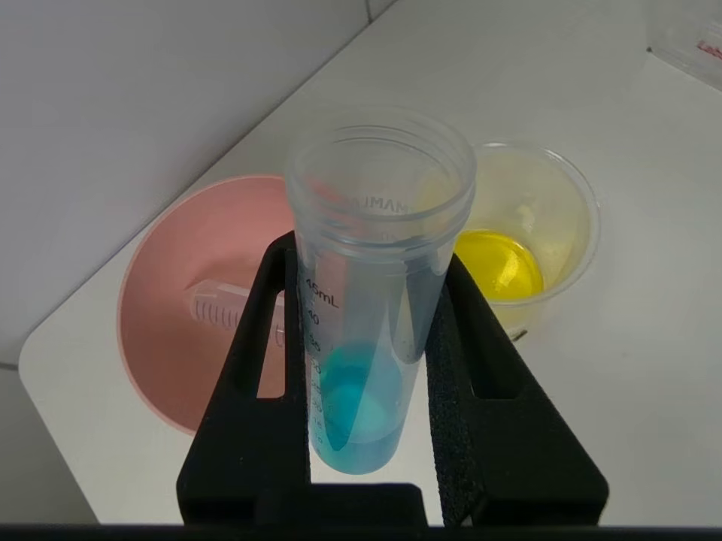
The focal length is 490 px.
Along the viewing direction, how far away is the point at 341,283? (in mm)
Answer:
94
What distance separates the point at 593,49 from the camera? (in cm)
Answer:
36.2
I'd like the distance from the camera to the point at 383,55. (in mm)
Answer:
387
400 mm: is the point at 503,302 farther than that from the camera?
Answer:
No.
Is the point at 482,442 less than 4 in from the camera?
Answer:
Yes.
